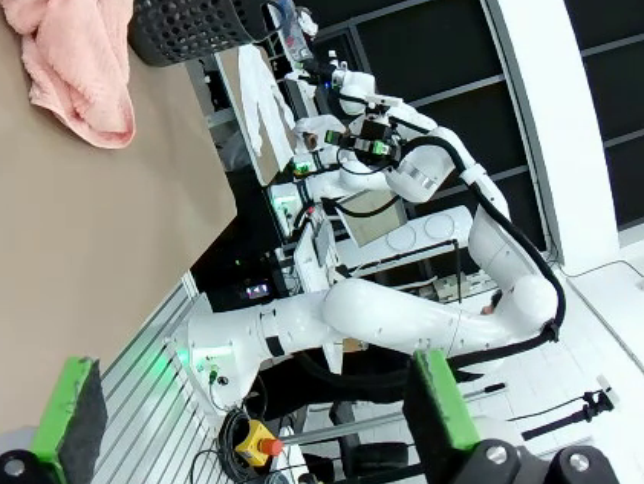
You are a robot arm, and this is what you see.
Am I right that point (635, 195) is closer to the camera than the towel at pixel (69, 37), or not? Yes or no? No
